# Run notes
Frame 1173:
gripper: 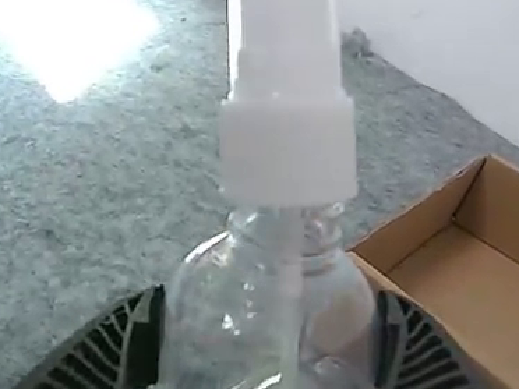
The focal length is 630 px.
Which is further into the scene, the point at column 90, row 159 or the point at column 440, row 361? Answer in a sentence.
My answer is the point at column 90, row 159.
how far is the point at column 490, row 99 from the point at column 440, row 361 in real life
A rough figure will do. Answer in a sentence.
That's roughly 49cm.
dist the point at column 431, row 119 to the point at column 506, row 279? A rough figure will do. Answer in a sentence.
The distance is about 20cm.
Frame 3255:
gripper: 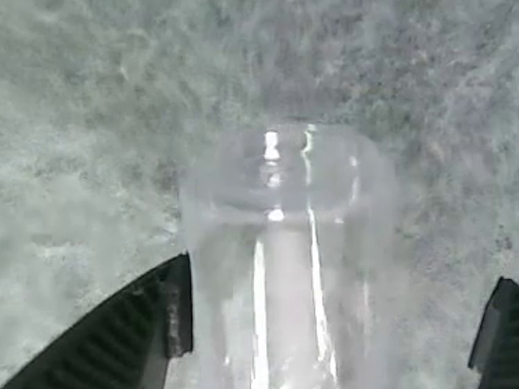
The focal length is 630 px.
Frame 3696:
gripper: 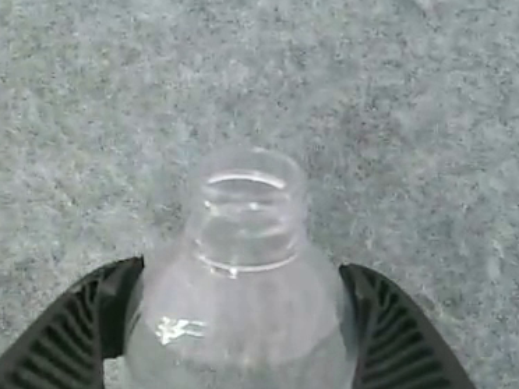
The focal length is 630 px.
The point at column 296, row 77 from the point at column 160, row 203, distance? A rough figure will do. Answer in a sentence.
I get 7cm.
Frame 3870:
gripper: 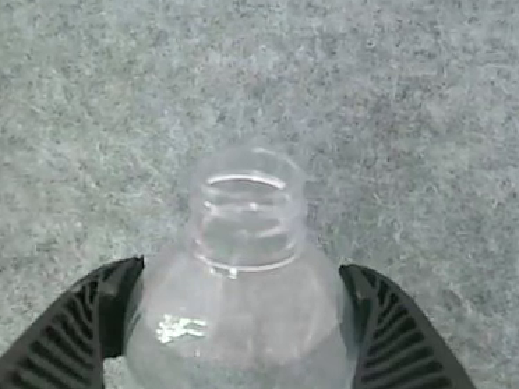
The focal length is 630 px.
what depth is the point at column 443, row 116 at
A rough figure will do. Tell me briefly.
Estimated at 24cm.
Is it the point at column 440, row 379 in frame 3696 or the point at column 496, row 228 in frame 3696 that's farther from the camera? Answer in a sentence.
It's the point at column 496, row 228 in frame 3696.
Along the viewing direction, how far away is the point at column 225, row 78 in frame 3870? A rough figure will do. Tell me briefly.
Somewhere near 24cm.
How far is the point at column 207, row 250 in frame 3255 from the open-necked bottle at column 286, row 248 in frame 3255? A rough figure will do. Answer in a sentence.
They're about 2cm apart.
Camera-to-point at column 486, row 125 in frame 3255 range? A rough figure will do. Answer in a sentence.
The camera is 15cm from the point at column 486, row 125 in frame 3255.
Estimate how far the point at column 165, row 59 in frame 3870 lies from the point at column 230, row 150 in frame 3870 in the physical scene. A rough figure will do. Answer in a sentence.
That's roughly 5cm.
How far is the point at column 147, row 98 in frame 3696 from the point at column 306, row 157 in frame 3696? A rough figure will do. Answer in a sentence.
I'd say 7cm.
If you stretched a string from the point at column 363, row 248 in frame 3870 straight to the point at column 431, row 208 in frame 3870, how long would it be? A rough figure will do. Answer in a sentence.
I'd say 3cm.
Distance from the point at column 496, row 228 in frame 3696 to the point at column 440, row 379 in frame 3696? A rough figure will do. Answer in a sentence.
It comes to 15cm.
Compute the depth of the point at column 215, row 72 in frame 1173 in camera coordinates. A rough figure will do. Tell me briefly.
About 48cm.
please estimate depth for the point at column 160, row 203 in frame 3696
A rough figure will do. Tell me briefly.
About 23cm from the camera.
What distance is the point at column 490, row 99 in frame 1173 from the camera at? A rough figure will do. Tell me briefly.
Depth: 55cm.
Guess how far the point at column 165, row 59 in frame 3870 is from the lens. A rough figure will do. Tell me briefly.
Maybe 24cm.
